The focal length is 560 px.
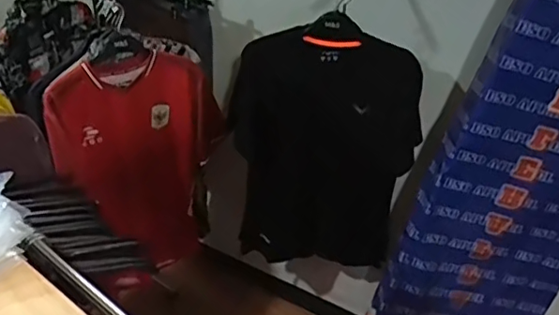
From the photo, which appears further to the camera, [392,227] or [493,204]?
[392,227]

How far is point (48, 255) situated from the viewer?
2.835 ft

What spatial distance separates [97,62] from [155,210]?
446 mm

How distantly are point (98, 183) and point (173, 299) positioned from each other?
0.690 m

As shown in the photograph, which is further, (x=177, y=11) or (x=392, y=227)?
(x=392, y=227)

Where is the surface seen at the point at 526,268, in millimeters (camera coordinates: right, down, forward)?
(598, 269, 1349)

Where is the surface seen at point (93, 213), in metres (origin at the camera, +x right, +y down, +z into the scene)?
(-0.403, 0.121, 1.206)

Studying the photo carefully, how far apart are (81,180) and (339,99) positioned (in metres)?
0.658

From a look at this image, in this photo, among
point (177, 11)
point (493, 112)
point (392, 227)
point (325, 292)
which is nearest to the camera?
point (493, 112)

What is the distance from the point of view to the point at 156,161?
1434 mm

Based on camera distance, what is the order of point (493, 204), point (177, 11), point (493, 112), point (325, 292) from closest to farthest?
point (493, 112) → point (493, 204) → point (177, 11) → point (325, 292)

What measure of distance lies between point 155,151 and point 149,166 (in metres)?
0.042

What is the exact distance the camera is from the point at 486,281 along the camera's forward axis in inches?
53.42

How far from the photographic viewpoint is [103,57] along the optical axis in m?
1.253

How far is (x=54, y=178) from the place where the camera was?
1212 millimetres

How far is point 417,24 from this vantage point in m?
1.447

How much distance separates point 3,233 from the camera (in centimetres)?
64.5

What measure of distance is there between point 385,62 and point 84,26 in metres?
0.887

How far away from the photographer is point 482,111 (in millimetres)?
1141

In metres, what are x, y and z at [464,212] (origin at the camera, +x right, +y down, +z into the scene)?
(0.423, 0.125, 1.274)

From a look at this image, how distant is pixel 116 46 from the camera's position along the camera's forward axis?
4.158ft

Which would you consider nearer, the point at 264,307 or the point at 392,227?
the point at 392,227

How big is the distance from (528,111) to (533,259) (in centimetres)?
39.5
